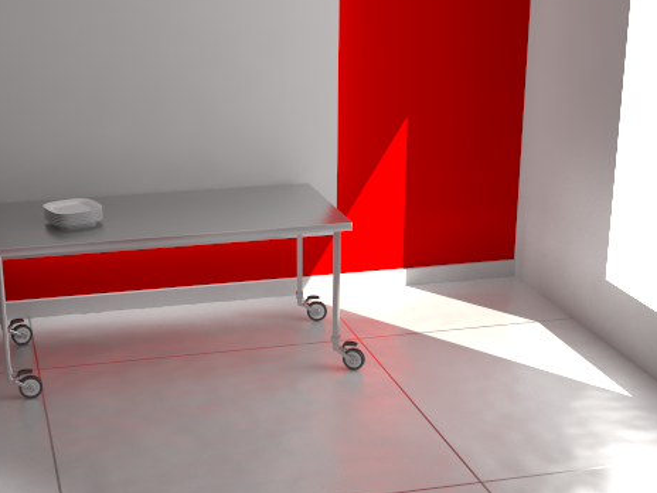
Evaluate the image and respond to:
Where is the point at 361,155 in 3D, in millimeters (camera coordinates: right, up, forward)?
(168, 464, 6458)

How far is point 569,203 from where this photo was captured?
20.3 feet

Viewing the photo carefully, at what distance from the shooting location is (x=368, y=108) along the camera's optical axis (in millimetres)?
6397

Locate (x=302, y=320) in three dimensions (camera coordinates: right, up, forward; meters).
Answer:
(-0.13, -0.37, 6.19)

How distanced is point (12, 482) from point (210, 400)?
1008 mm

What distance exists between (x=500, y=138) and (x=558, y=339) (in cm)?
122

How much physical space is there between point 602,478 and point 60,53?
2.95 m

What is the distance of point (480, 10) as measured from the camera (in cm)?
641

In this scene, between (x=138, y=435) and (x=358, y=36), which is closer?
(x=138, y=435)

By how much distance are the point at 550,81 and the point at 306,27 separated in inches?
50.9

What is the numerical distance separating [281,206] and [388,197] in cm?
107

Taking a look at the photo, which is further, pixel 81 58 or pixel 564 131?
pixel 564 131

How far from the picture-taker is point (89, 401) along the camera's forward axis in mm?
5227

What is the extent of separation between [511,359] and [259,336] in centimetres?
119

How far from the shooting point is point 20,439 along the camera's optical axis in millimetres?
4868

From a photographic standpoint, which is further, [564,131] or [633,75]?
[564,131]

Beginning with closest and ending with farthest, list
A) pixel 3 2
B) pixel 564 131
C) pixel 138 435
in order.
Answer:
pixel 138 435
pixel 3 2
pixel 564 131

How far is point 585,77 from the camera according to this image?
5.96m

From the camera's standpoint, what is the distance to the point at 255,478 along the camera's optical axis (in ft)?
15.1

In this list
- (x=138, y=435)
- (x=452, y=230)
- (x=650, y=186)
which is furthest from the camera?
(x=452, y=230)

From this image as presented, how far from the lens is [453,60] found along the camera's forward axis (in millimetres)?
6449

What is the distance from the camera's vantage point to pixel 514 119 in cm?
664

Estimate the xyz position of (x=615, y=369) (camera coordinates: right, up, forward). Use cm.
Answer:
(128, -55, 563)
